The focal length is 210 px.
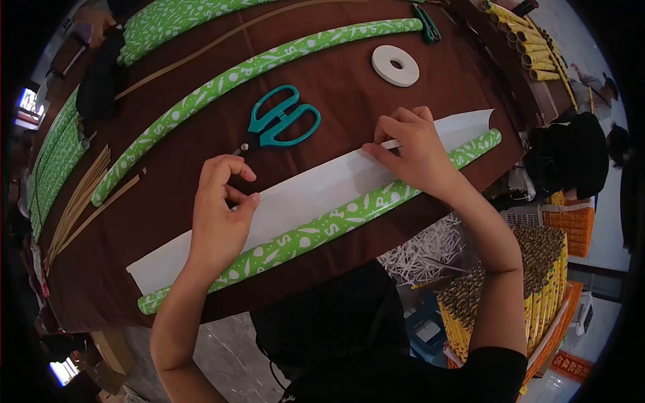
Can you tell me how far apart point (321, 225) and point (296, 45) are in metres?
0.25

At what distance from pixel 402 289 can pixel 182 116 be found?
1.25 metres

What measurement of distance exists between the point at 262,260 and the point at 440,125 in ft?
1.07

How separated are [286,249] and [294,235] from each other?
0.061ft

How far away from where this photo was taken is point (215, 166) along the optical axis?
18.9cm

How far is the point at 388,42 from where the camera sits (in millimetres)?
272

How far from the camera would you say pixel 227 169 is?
0.19m

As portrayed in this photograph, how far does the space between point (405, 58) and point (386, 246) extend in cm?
30.9

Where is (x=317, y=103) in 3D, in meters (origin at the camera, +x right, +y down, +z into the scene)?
(-0.006, -0.135, 0.260)

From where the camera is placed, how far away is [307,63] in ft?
0.84

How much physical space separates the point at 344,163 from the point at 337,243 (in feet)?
0.33

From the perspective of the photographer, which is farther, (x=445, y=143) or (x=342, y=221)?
(x=445, y=143)

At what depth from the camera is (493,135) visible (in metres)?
0.26

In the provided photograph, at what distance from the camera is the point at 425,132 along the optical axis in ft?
0.65

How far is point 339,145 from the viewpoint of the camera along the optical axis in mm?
266

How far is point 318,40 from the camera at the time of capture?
9.15 inches

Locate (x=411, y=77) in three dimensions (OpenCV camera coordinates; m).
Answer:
(0.145, -0.204, 0.268)

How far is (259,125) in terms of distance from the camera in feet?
0.80

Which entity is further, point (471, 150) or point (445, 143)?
point (445, 143)

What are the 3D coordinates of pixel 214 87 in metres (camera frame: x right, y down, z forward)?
(-0.144, -0.153, 0.217)
